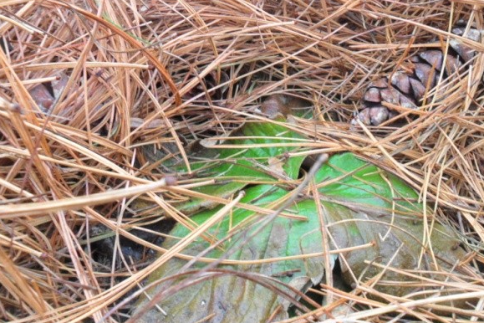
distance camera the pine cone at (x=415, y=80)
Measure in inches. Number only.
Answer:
13.0
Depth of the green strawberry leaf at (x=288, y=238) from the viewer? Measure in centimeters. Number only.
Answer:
27.8
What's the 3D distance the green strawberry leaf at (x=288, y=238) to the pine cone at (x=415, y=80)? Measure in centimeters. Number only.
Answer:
10.7
